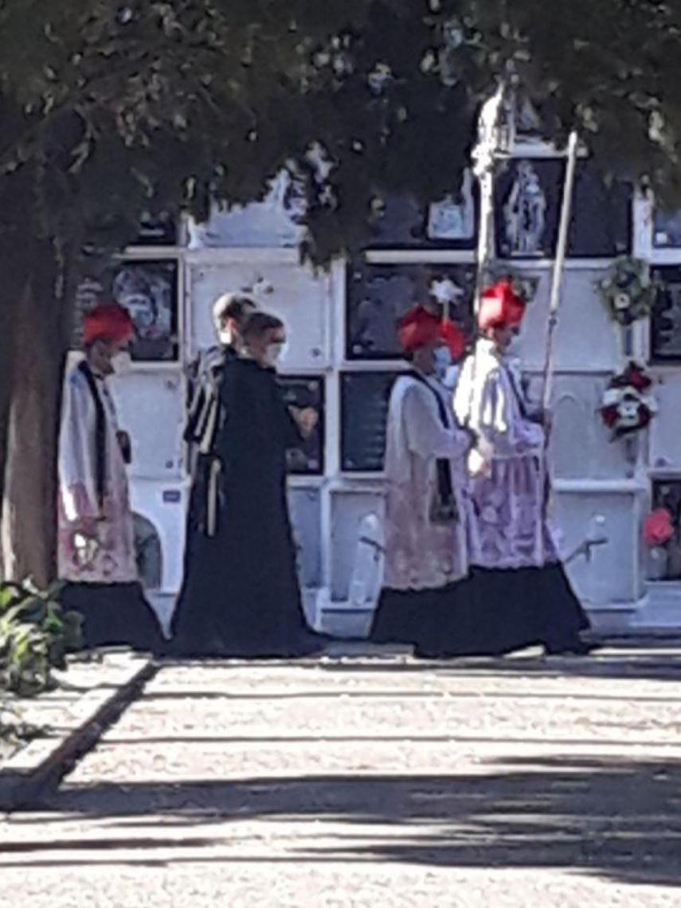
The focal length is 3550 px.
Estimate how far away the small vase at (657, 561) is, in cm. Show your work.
Edge pixels: (657, 546), (657, 580)
True size ≈ 21.1 cm
Size in the image = 580 − 546 = 34 px
Depth = focal length × true size ÷ size in the image = 3550 × 21.1 ÷ 34 = 2203.1 cm
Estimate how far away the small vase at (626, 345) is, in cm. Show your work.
Edge pixels: (627, 325), (628, 362)
True size ≈ 22.7 cm
Size in the image = √((628 − 627)² + (362 − 325)²) = 37 px
Depth = focal length × true size ÷ size in the image = 3550 × 22.7 ÷ 37 = 2178.0 cm
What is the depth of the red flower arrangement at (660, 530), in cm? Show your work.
Edge pixels: (658, 507), (658, 547)
True size ≈ 24.7 cm
Size in the image = 547 − 507 = 40 px
Depth = focal length × true size ÷ size in the image = 3550 × 24.7 ÷ 40 = 2192.1 cm
